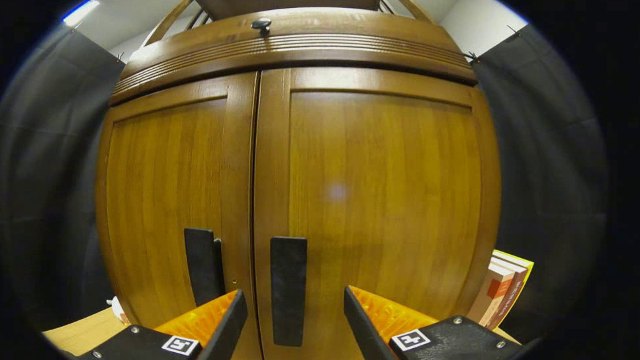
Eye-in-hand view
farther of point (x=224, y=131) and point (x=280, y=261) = point (x=224, y=131)
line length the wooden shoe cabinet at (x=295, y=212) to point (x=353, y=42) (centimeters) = 24
